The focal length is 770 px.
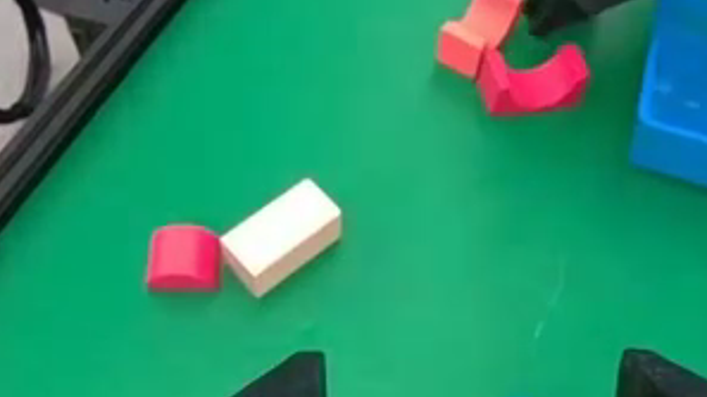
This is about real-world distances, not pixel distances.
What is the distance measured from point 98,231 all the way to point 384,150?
172 millimetres

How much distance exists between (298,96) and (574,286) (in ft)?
0.678

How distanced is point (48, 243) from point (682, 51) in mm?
424

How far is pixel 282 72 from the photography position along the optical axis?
0.505 m

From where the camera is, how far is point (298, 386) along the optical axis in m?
0.091

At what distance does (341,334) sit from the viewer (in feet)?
1.349

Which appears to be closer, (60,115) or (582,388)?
(582,388)

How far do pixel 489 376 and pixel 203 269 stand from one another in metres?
0.162

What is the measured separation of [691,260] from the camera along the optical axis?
0.442m

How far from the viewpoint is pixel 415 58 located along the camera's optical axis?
516 mm

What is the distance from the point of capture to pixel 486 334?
414mm

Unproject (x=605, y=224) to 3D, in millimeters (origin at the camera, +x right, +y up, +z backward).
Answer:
(151, -16, -453)

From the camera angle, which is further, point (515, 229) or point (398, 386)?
point (515, 229)

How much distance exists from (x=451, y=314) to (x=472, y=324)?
1.3cm

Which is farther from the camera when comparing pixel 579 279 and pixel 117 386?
pixel 579 279

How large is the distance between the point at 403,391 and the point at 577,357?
9.7 cm

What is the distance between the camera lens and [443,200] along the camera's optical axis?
45.8 cm

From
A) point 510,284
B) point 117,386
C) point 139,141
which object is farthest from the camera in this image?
point 139,141

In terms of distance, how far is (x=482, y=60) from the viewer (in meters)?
0.494

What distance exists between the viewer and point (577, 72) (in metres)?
0.483

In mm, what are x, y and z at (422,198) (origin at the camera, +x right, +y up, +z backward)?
(42, -1, -458)

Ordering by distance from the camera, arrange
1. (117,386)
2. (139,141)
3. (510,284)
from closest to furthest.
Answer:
(117,386) → (510,284) → (139,141)

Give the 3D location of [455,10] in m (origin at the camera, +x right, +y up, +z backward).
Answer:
(0.072, 0.129, -0.539)
